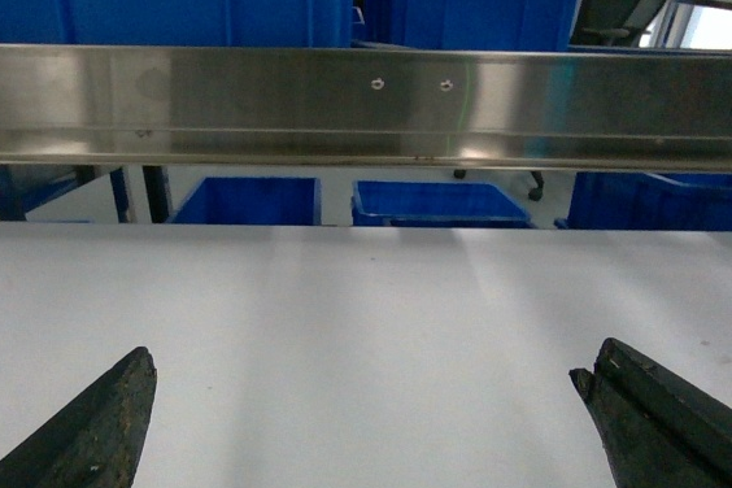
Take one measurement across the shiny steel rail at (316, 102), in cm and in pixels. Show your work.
True size: about 9.8 cm
Endpoints: (316, 163), (317, 50)
Apparent size = sqrt((317 - 316)^2 + (163 - 50)^2) = 113 px
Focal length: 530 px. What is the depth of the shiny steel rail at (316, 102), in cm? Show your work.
Distance from the camera = focal length * true size / apparent size = 530 * 9.8 / 113 = 46.0 cm
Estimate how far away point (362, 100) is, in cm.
43.7
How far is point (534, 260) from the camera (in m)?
0.504
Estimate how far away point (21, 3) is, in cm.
42.0
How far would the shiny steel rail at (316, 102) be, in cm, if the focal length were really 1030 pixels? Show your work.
Distance from the camera = focal length * true size / apparent size = 1030 * 9.8 / 113 = 89.3 cm
